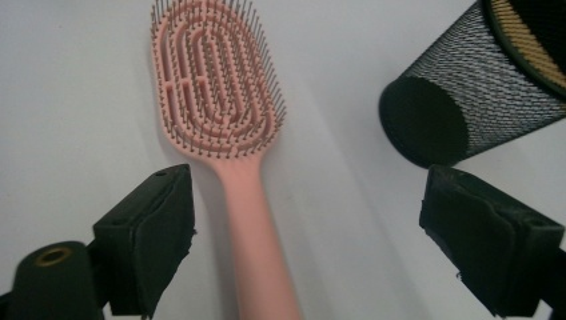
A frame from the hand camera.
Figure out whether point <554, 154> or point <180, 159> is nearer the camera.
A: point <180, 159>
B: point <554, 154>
A: point <180, 159>
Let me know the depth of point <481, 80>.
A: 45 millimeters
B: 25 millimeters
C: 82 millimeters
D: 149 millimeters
D: 149 millimeters
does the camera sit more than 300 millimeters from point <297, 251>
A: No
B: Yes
A: No
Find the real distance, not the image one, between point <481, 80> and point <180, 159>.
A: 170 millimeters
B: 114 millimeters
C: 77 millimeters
A: 170 millimeters
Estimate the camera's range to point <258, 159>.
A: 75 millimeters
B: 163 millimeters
B: 163 millimeters
